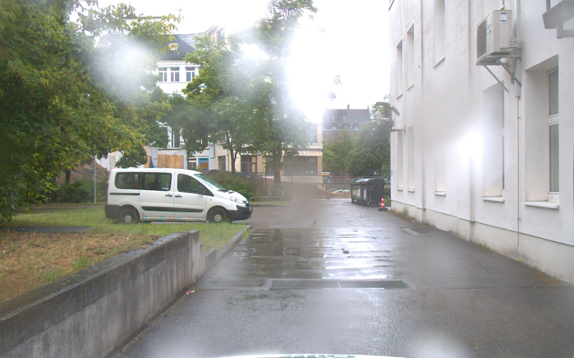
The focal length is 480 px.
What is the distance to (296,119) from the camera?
113ft

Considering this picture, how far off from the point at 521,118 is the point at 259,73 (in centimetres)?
2562

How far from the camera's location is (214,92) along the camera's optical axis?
132 feet

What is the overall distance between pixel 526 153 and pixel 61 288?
25.8 ft

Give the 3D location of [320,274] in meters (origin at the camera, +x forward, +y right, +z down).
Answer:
(8.19, 0.49, 1.59)

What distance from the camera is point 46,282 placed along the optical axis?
3638 millimetres

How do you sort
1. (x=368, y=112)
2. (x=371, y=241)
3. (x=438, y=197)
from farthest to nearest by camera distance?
(x=368, y=112) > (x=438, y=197) > (x=371, y=241)

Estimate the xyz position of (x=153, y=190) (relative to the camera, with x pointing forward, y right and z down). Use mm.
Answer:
(15829, -4544, 443)

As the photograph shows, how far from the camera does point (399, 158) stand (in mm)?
20356

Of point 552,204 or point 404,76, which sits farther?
point 404,76

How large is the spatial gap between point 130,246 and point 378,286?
3594 mm

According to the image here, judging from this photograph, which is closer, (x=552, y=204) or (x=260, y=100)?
(x=552, y=204)

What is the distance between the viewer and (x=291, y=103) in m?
32.4

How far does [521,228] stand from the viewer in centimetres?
890

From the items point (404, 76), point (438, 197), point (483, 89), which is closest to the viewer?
point (483, 89)

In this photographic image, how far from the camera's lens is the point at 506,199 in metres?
9.51

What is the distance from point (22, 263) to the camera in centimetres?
423

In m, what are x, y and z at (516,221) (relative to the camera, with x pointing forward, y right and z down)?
(9.12, 4.24, 0.82)

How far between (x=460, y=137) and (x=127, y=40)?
845 cm

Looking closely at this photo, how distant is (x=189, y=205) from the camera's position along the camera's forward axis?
1585 centimetres

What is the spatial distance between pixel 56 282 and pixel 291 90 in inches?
1082

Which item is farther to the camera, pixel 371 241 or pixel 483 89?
pixel 371 241

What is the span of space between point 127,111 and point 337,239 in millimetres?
5940
